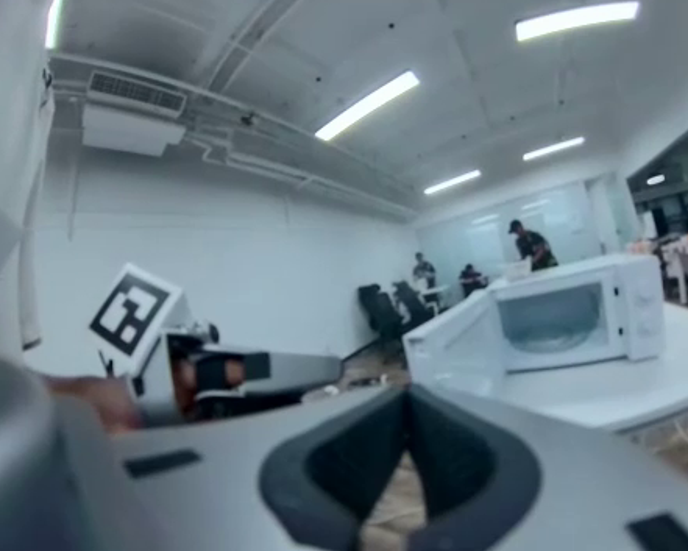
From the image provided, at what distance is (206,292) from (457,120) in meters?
4.80

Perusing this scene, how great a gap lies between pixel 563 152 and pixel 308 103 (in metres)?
5.31

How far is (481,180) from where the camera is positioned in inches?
186.44

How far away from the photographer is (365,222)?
486.3 cm

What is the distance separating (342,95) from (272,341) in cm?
340.0

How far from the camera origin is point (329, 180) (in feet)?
11.74

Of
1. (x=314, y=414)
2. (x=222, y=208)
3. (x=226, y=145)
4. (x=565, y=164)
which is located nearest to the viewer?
(x=314, y=414)

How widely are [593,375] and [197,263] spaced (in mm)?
3173

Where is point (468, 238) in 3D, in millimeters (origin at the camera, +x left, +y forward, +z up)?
(-2954, 5029, 915)

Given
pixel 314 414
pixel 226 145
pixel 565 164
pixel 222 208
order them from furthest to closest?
pixel 565 164, pixel 222 208, pixel 226 145, pixel 314 414

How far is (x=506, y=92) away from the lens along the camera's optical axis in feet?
8.68

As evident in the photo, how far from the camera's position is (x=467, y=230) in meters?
5.04

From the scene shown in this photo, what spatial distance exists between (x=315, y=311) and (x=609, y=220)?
6.09 meters

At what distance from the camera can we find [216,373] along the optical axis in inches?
5.90

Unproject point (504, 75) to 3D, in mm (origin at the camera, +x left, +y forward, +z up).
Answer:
(-2192, 2290, 3057)

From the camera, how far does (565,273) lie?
408 mm

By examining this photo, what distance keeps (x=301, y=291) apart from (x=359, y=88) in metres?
2.95

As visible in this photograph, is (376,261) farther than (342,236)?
Yes

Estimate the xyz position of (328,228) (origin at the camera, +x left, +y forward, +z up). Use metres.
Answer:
(0.280, 4.083, 0.804)

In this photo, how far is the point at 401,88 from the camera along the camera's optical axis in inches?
70.32

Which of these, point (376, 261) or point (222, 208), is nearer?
point (222, 208)

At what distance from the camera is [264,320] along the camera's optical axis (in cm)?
296.8

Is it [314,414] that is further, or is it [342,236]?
[342,236]
